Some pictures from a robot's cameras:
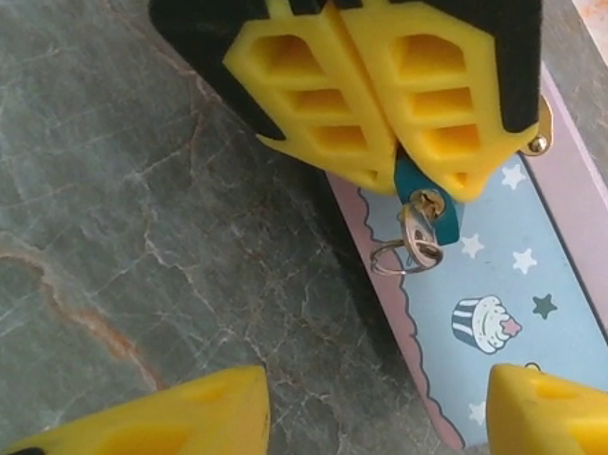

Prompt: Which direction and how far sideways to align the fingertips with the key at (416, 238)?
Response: 0.3 inches to the right

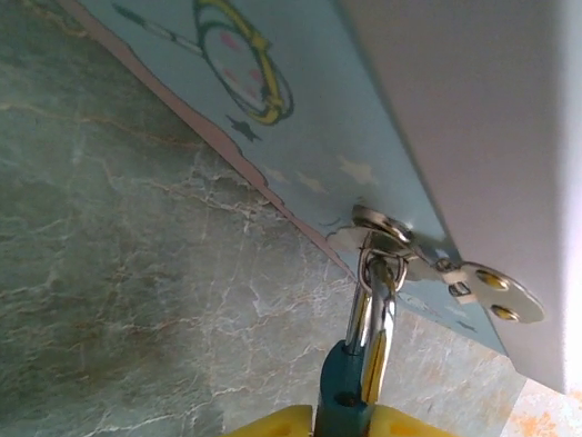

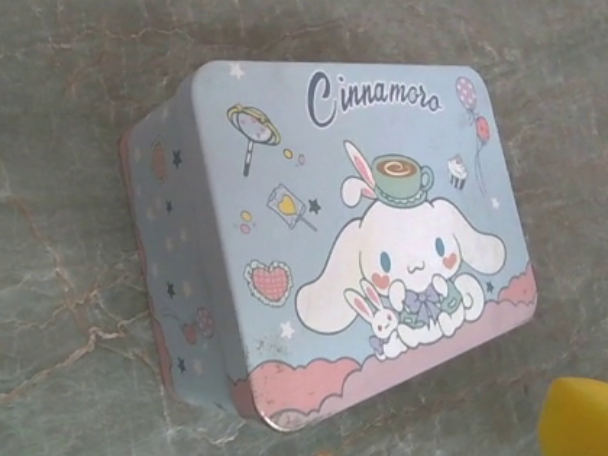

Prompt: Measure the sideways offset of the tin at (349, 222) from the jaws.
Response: 1.3 inches to the right

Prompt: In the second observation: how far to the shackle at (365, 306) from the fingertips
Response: 1.2 inches

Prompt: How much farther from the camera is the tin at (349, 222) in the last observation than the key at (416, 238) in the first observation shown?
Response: 3.5 inches

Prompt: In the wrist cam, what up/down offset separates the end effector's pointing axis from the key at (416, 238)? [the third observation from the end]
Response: 0.2 inches up

